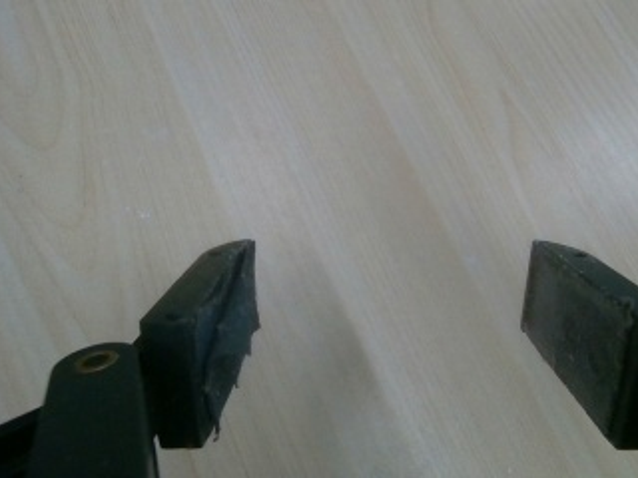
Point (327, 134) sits 182 millimetres from the camera.
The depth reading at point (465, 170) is 194 millimetres.
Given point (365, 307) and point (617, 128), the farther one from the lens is point (617, 128).
